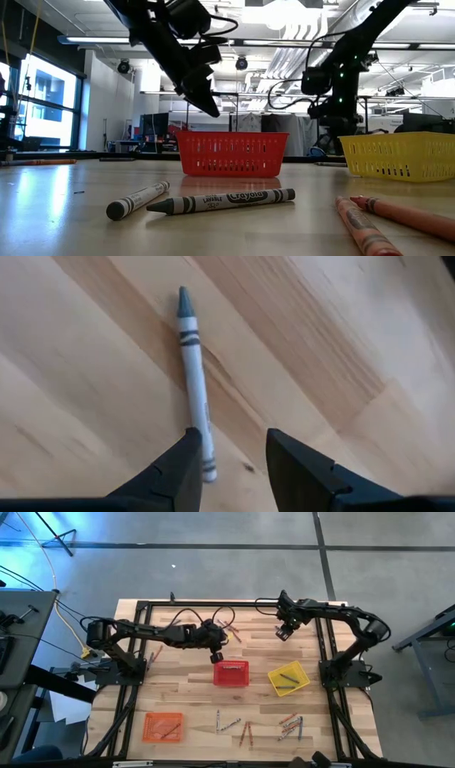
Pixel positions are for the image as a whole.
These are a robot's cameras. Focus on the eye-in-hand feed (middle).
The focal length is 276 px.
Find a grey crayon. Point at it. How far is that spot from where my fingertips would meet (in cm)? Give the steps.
Where the fingertips would meet: at (240, 439), depth ≈ 10.9 cm
Grey crayon: at (194, 380), depth ≈ 12.4 cm
Ahead = object depth − fingertip depth = 12.4 − 10.9 = 1.5 cm
Right of the fingertips ≈ -1.9 cm
Down from the fingertips ≈ -2.4 cm
Straight-line distance = √(ahead² + right² + down²) = √(1.5² + (-1.9)² + (-2.4)²) = 3.4 cm
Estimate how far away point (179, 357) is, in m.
0.13
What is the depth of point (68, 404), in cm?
12.4
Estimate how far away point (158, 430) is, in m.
0.13
